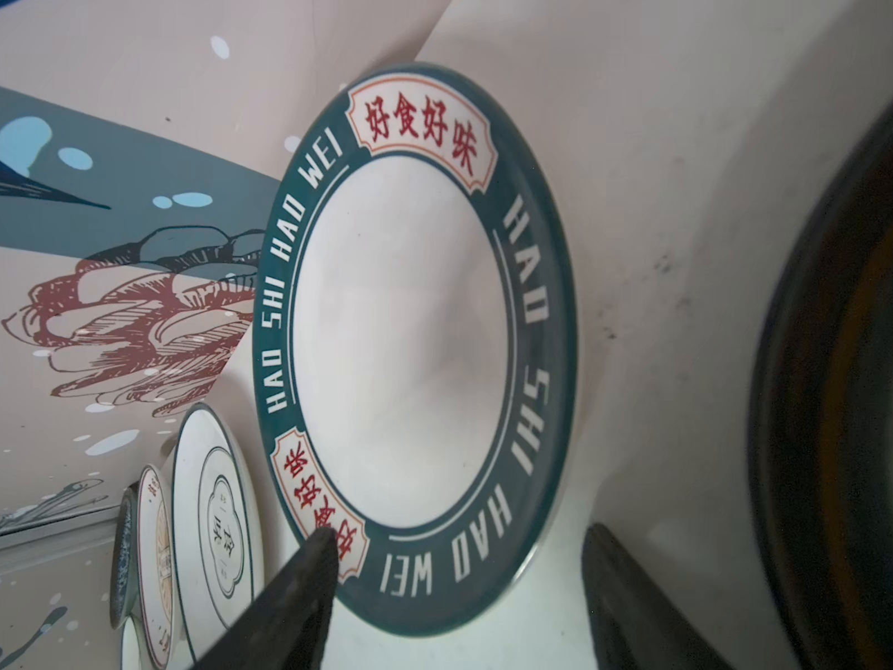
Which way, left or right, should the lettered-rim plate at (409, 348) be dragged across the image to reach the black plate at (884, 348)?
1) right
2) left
1)
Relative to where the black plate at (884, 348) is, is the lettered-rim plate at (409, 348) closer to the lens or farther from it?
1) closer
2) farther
2)
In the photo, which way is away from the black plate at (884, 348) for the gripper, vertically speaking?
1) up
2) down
2)
